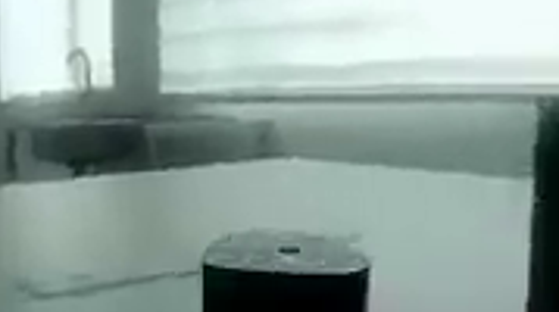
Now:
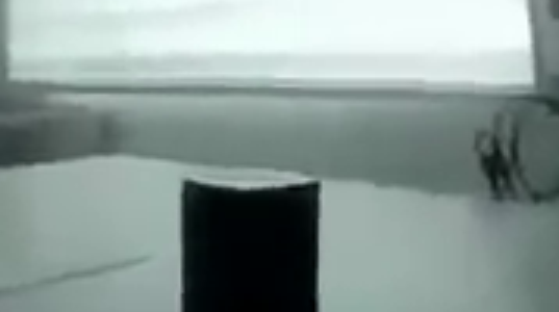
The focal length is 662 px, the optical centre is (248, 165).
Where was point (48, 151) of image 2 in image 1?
[204, 155]
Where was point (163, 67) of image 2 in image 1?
[319, 76]
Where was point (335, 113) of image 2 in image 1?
[492, 118]
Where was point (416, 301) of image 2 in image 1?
out of view
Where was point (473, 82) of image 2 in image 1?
out of view
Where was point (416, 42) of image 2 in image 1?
out of view
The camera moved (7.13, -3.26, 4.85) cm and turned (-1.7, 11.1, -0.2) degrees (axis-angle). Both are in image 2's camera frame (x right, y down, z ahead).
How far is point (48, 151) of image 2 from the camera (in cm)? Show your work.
Match in image 1: (204, 155)
Lens distortion: too large to triangulate
Depth by eye: about 174.7 cm
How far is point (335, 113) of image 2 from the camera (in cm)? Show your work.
Match in image 1: (492, 118)
Lens distortion: too large to triangulate
Depth by eye: about 136.4 cm
